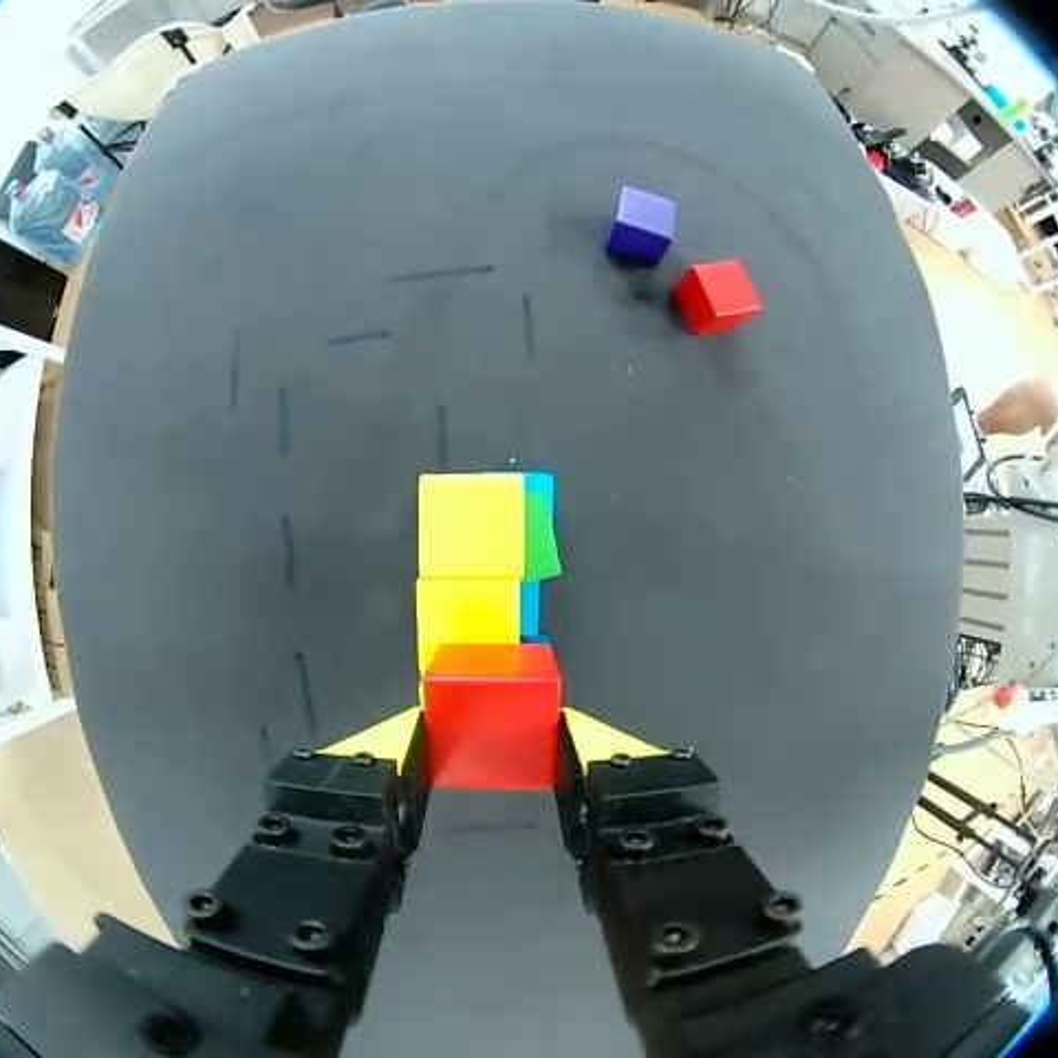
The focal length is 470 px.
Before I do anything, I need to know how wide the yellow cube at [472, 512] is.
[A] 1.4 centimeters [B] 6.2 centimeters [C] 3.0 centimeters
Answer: C
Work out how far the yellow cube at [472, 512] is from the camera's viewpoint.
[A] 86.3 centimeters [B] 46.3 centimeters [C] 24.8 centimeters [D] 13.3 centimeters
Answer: D
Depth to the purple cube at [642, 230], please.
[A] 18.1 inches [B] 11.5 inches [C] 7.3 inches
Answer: C
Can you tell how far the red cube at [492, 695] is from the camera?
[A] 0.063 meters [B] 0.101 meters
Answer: B
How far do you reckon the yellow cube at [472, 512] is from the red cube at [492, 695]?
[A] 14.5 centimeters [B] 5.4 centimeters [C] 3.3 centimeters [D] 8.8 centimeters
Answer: B
